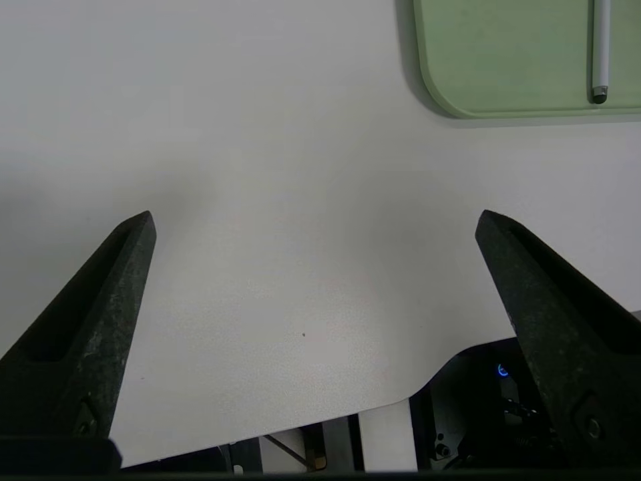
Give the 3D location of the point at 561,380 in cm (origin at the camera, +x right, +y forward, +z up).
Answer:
(4.8, 9.1, -2.8)

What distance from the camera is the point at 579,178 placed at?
12.37 inches

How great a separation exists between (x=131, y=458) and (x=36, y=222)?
0.420 ft

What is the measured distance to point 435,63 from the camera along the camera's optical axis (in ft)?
0.90

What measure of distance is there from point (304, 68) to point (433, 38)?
0.289 feet

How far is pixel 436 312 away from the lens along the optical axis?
10.78 inches

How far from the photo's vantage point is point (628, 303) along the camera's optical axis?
0.33 meters

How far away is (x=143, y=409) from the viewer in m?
0.21

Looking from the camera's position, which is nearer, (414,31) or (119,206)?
(119,206)

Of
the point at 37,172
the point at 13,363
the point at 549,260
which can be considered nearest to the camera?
the point at 13,363

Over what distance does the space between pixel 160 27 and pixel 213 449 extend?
22.9 cm

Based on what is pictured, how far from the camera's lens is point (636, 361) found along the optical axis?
0.08m

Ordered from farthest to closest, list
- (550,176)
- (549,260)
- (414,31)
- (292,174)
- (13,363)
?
(550,176) > (414,31) > (292,174) > (549,260) > (13,363)

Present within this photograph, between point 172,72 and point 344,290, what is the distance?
0.15 metres

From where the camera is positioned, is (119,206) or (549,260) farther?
(119,206)

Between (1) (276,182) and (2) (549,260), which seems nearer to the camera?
(2) (549,260)

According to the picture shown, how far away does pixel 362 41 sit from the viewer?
0.26 meters

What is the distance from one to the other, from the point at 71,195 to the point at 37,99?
5.0cm

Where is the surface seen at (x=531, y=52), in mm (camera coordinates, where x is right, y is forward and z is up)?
(141, 301, 126)

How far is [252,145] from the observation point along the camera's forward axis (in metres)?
0.24

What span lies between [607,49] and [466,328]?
222mm

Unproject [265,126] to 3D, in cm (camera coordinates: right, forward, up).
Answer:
(-3.1, 23.8, 6.4)

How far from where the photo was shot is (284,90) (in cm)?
24.2
